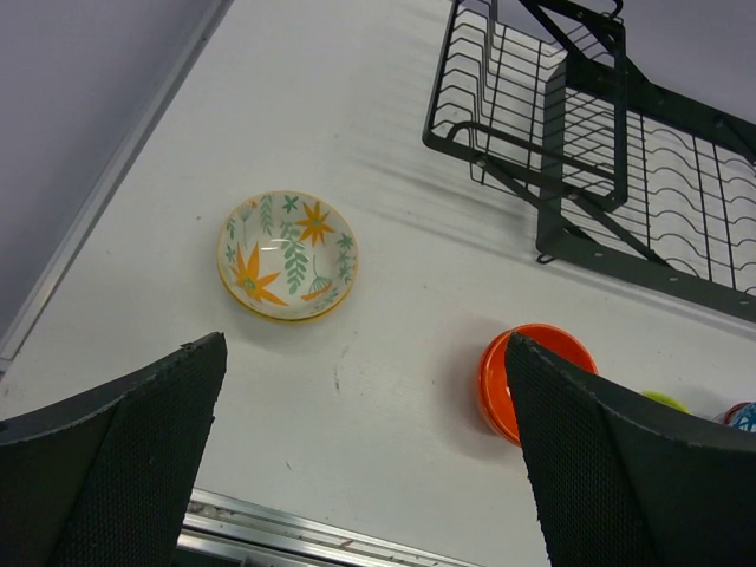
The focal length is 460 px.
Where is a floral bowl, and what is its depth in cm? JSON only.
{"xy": [287, 248], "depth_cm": 44.6}
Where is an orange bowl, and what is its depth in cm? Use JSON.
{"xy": [494, 398], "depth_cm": 42.3}
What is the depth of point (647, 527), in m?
0.069
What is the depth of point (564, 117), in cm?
54.8
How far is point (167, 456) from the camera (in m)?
0.111
